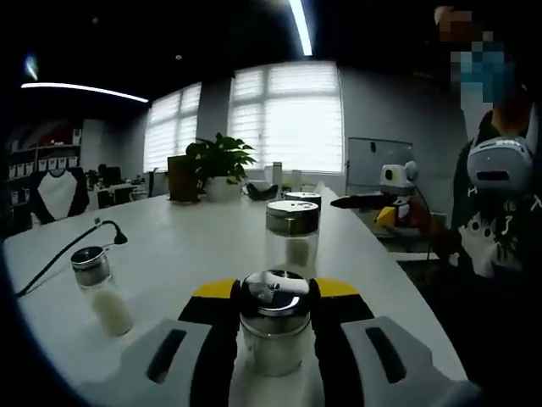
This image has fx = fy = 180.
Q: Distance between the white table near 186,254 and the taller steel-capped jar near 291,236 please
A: 250 millimetres
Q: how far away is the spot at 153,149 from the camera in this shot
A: 3216 millimetres
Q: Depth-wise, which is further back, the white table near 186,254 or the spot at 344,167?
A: the spot at 344,167
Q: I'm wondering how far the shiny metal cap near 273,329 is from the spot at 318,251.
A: 286 millimetres
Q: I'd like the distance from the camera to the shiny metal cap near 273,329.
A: 80 millimetres
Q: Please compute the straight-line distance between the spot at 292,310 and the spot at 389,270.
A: 257 millimetres
